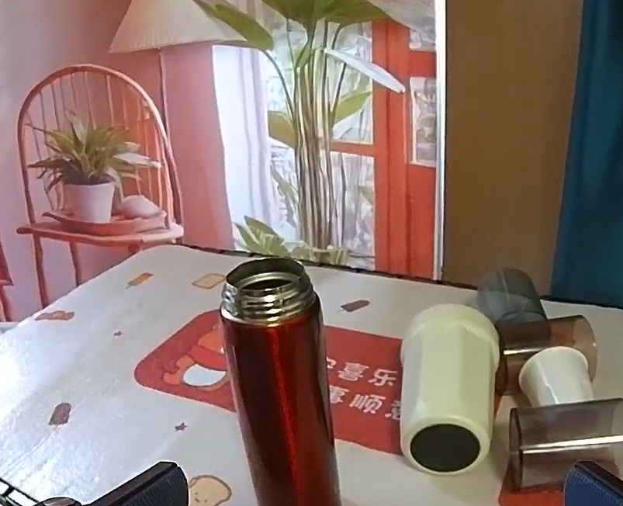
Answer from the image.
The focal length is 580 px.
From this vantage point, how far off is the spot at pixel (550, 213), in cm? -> 70.2 cm
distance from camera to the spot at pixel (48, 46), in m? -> 1.027 m
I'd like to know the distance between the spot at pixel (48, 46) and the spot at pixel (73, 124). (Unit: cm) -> 17.4 cm
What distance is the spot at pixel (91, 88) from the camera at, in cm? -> 104.2 cm
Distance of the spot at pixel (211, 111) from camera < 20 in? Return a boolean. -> false
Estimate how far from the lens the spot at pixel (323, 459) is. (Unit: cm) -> 35.6 cm
